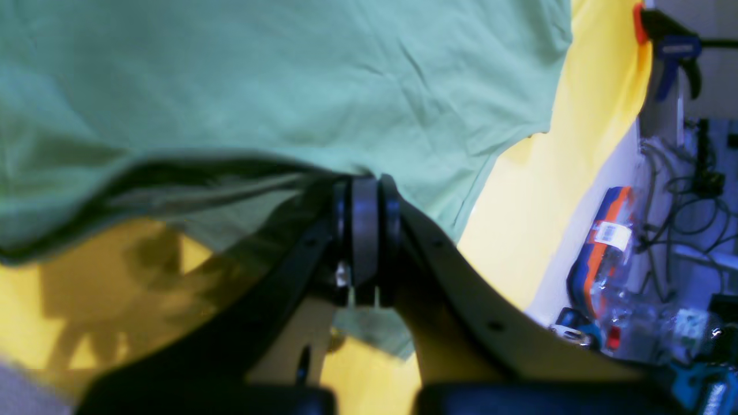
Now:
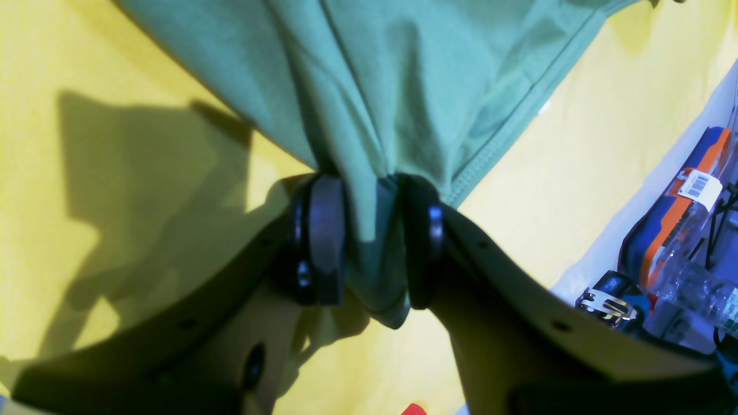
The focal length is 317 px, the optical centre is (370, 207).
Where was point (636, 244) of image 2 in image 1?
[575, 283]
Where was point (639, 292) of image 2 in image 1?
[589, 322]
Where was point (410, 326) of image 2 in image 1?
hidden
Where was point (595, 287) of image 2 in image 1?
[556, 323]
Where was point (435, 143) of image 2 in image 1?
hidden
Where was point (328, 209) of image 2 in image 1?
moved
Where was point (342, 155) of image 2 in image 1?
moved
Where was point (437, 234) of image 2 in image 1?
on the gripper
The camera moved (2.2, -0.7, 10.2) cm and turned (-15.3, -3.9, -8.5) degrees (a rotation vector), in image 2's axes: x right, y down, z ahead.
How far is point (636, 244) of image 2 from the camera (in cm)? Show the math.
In image 1: (575, 283)
Lens distortion: small
With the camera's turn undone = (575, 283) rotated by (15.3, 3.9, 8.5) degrees = (590, 230)
Disparity in x = 590 - 636 = -46 px
Pixels from centre = 590 - 370 = 220 px
Depth = (focal length · move right - pixels from centre · move ahead) / disparity = (317 · 2.2 - 220 · 10.2) / (-46) = (697.4 - 2244) / (-46) = -1546.6 / (-46) = 33.6 cm
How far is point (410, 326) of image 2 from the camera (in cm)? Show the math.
In image 1: hidden, so can't triangulate
Depth by eye ≈ 18.2 cm
